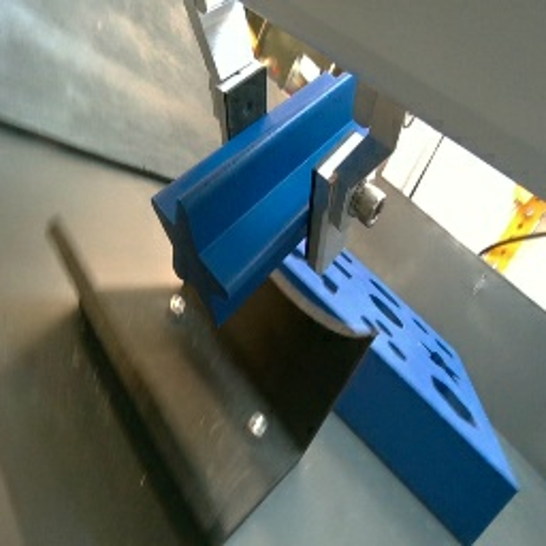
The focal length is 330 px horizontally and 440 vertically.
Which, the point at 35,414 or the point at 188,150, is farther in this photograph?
the point at 188,150

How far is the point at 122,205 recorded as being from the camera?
0.930 ft

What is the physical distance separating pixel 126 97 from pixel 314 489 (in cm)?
32.6

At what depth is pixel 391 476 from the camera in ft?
0.794

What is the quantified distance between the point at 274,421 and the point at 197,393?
0.049 meters

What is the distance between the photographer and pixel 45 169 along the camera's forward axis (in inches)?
9.90

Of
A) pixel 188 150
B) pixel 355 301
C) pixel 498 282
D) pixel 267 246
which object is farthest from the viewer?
pixel 498 282

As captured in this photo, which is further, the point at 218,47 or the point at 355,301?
the point at 355,301

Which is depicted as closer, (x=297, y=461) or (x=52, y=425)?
(x=52, y=425)

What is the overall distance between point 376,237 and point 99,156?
452 millimetres

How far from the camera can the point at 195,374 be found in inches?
7.22

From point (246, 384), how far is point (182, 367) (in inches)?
1.68

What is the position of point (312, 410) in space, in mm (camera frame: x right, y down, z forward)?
(26, 58, 187)

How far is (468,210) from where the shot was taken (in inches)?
23.17

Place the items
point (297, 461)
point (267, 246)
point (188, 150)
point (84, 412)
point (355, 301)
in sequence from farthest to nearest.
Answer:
1. point (188, 150)
2. point (355, 301)
3. point (297, 461)
4. point (84, 412)
5. point (267, 246)

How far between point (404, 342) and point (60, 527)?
0.275 metres

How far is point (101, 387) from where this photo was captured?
151mm

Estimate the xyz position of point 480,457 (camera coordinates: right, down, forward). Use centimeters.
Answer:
(14.6, 9.5, 22.5)

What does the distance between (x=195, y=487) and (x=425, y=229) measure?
1.757ft

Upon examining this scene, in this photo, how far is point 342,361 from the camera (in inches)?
6.99

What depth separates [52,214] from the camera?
0.218m

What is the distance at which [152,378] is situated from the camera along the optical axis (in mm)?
163

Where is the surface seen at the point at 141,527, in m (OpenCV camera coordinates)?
(-0.046, 0.071, 0.122)
